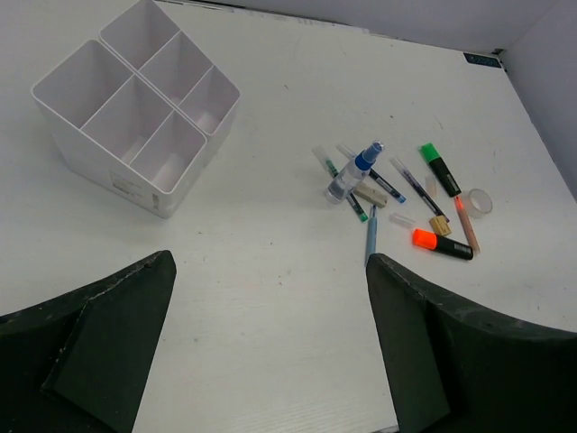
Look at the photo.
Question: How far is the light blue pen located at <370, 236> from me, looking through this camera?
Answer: 52.6 cm

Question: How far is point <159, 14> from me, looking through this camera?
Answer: 42.7 cm

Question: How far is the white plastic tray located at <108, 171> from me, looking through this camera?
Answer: 39.4 cm

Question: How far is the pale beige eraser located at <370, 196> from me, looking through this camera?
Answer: 55.1 cm

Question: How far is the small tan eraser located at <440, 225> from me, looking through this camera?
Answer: 56.6 cm

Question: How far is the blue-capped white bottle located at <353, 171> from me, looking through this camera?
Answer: 46.8 cm

